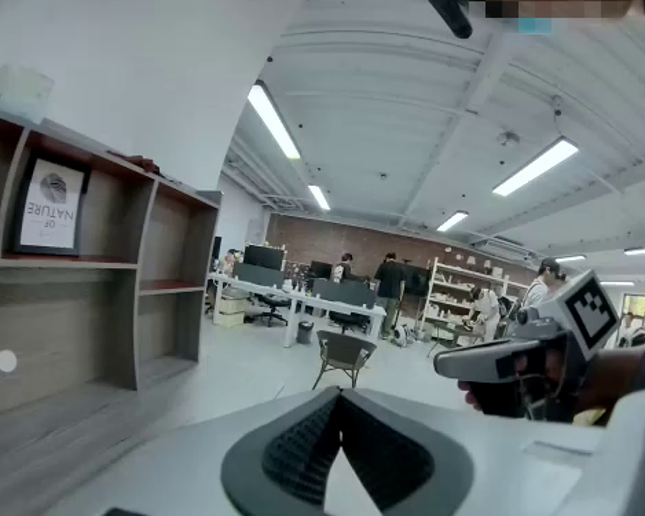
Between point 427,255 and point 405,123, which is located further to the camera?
point 427,255

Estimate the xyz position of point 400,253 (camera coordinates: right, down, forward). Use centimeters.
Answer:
(185.9, -12.5, 477.2)

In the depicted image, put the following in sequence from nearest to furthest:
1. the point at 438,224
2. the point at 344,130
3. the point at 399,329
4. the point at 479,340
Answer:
the point at 344,130, the point at 479,340, the point at 399,329, the point at 438,224

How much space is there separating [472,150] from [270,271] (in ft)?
10.038

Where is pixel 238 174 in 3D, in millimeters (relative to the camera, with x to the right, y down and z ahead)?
(-1748, -1784, 4158)

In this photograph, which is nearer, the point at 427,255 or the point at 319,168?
the point at 319,168

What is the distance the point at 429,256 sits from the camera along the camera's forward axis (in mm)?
4673

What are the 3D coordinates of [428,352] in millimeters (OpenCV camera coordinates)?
(2041, 1789, 3439)

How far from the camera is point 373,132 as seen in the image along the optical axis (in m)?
2.453

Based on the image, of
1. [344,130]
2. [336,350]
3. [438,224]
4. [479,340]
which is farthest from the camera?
[438,224]

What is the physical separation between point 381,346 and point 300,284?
1.965 m

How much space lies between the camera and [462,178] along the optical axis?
8.967 ft

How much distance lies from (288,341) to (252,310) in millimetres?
1746

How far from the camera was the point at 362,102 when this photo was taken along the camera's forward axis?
1999 mm

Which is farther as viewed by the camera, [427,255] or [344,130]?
[427,255]

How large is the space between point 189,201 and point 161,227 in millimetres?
121

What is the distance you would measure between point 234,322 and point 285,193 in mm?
3124

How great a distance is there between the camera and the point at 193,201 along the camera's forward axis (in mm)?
612

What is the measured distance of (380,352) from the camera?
3157 mm

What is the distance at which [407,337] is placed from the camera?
12.729ft

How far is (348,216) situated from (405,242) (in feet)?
4.921

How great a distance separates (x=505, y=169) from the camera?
214.8 centimetres

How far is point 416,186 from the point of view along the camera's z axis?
134.75 inches
